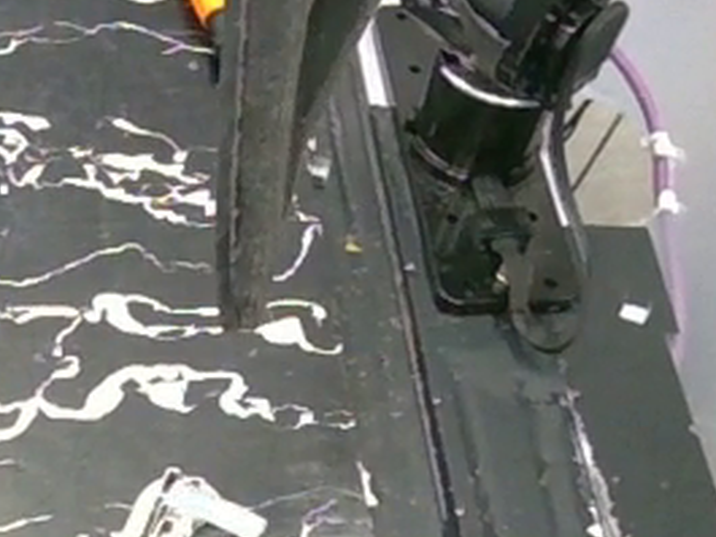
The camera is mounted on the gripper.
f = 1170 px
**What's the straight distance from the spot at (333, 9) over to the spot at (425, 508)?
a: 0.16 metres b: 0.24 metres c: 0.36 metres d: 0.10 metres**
c

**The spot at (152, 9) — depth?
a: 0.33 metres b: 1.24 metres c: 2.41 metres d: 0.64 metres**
d

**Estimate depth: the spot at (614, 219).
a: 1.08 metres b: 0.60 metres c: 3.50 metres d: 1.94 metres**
b

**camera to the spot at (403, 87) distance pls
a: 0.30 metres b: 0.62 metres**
b

